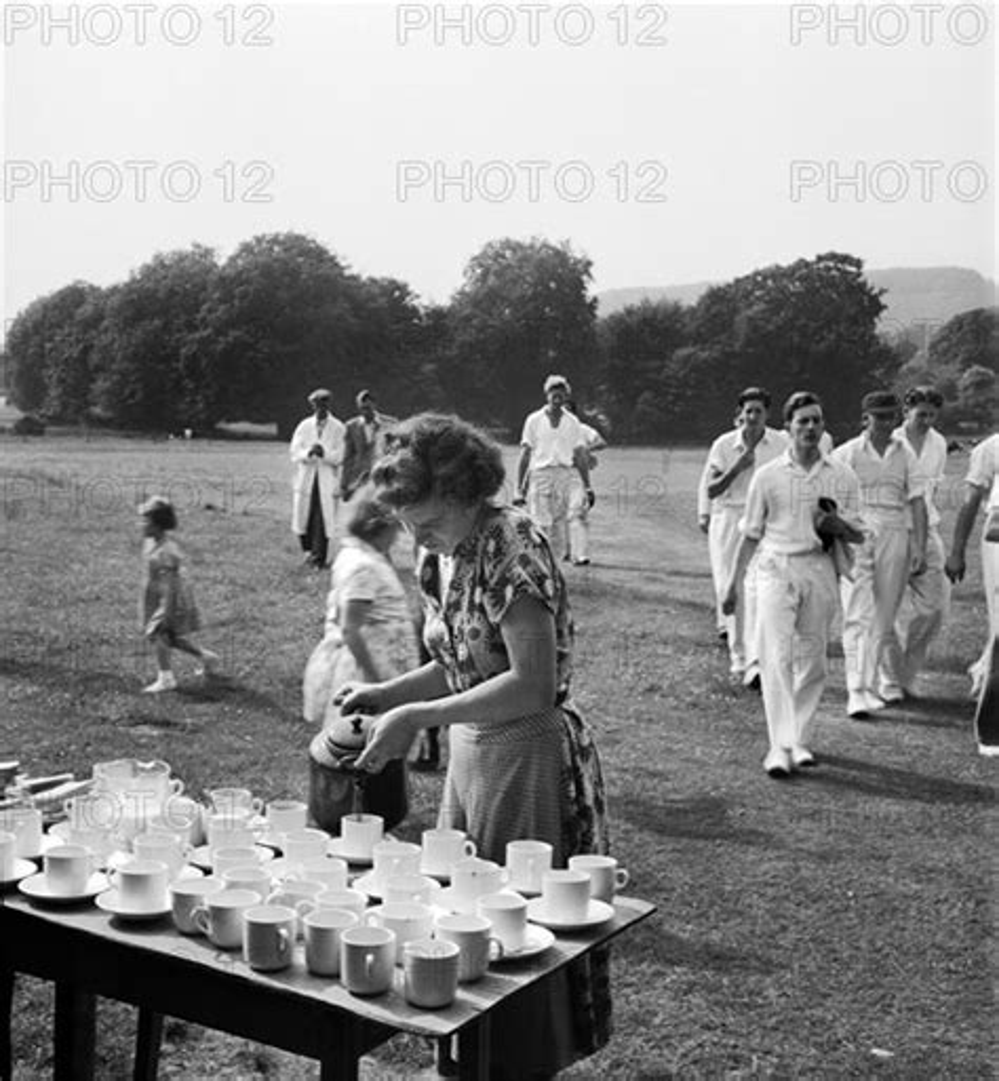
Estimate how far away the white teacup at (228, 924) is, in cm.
255.7
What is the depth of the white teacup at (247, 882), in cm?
271.9
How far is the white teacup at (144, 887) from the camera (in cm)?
269.7
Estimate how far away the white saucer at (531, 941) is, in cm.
258.0
